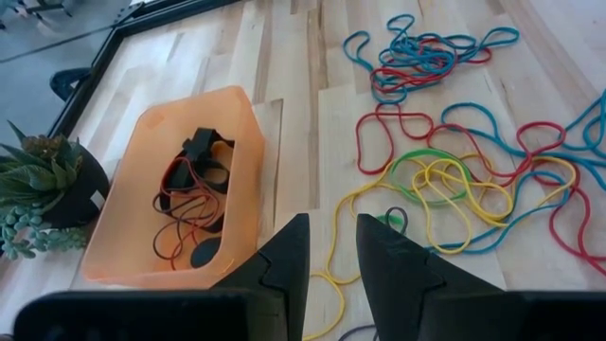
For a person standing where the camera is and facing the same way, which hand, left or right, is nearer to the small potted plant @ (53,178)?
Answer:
left
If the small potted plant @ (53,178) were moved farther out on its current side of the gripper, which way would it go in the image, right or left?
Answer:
left
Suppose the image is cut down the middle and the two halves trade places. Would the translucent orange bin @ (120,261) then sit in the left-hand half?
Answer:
no
